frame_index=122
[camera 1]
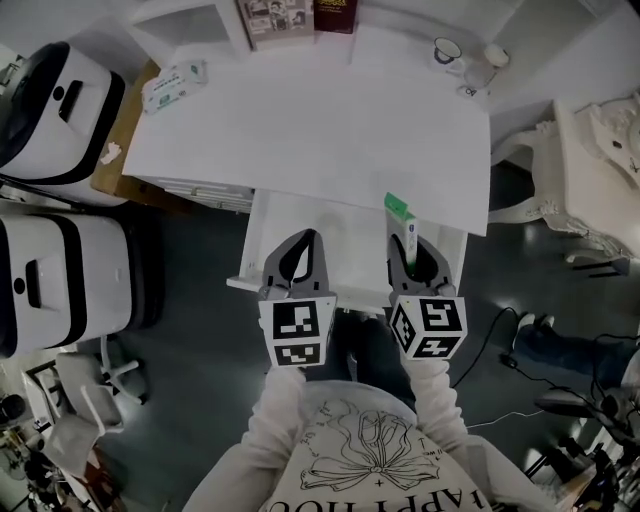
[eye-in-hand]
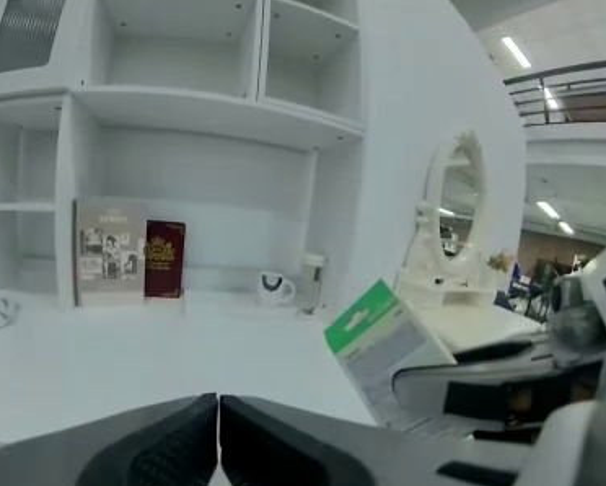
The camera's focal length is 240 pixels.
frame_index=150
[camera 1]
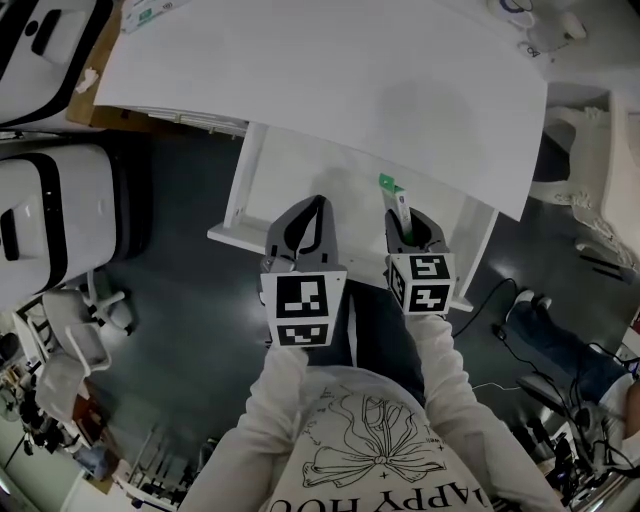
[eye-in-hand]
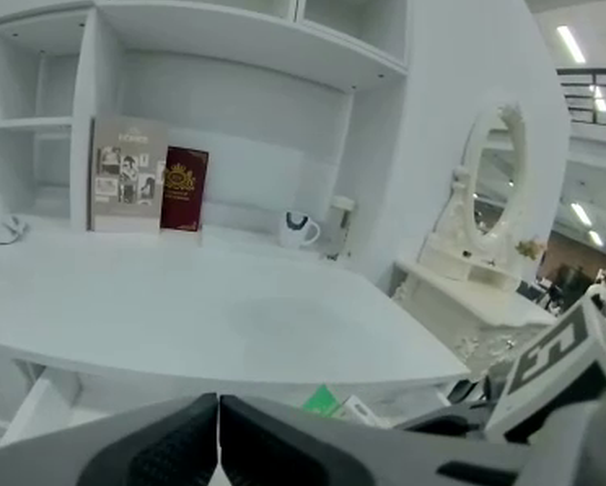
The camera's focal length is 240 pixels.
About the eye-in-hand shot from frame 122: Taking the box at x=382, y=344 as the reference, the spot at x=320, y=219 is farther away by 0.649 m.
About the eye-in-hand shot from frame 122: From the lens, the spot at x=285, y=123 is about 0.618 m away.
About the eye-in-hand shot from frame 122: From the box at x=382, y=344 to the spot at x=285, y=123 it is 0.585 m.
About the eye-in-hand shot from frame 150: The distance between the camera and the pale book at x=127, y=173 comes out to 0.466 m.
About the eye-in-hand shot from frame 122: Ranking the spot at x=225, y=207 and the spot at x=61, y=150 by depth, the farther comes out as the spot at x=225, y=207.
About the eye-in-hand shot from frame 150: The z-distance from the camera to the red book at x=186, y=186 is 0.609 m.
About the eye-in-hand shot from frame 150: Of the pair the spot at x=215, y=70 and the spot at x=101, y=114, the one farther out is the spot at x=215, y=70.
